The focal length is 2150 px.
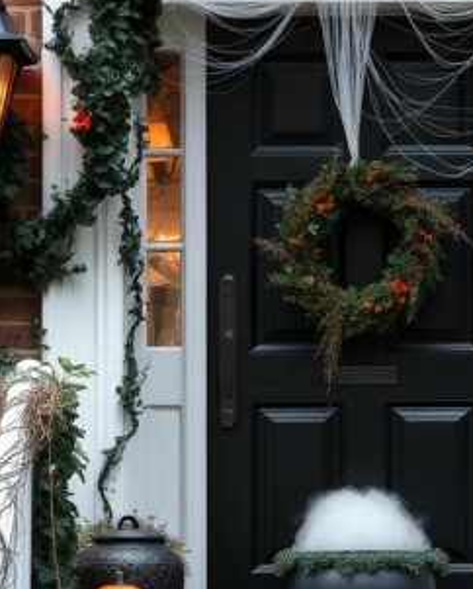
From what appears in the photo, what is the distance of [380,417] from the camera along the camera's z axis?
260 inches

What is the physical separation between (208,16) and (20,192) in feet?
2.74

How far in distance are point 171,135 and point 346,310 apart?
78 centimetres

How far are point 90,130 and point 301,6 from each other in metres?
0.85

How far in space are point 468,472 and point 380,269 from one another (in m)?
0.68

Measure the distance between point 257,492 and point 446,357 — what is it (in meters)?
0.72

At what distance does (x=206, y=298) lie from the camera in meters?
6.62

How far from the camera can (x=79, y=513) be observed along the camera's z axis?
6097 mm

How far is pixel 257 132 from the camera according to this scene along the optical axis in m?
6.65

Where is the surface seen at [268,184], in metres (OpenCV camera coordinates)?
(0.10, -0.34, 6.63)

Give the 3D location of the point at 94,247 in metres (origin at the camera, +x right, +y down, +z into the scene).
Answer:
(-0.41, -0.13, 6.22)

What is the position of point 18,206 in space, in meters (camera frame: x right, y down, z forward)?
(-0.63, -0.25, 6.24)

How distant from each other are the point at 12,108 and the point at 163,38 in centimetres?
56

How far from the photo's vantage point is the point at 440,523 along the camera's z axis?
6.57m

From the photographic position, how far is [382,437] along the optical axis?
260 inches

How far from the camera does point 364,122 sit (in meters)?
6.63

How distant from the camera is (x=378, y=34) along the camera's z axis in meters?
6.63

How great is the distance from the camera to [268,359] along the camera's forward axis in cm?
661
